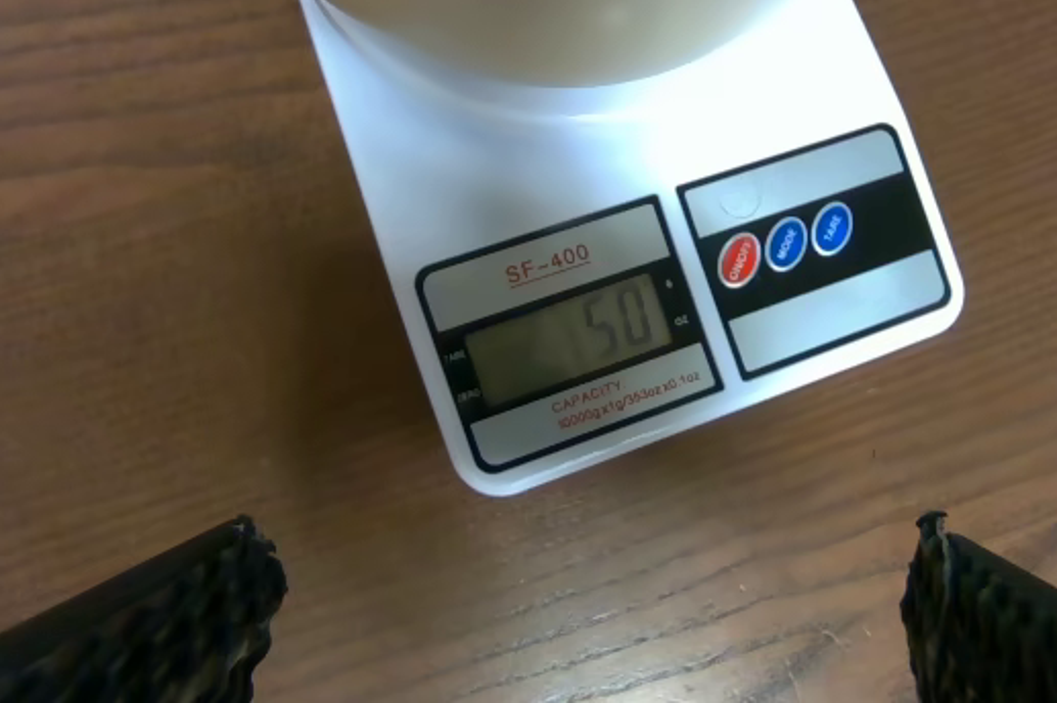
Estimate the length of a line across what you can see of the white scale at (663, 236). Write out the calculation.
Physical size ≈ 14.7 cm
Edge pixels: (379, 246), (885, 70)
Size in pixels = √((885 − 379)² + (246 − 70)²) = 536 px
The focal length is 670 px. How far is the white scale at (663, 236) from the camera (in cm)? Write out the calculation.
Depth = focal length × physical size ÷ size in pixels = 670 × 14.7 ÷ 536 = 18.4 cm
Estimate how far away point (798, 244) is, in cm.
18.0
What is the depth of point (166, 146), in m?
0.189
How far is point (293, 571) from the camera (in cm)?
17.2
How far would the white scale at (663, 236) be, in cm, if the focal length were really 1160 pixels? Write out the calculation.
Depth = focal length × physical size ÷ size in pixels = 1160 × 14.7 ÷ 536 = 31.8 cm
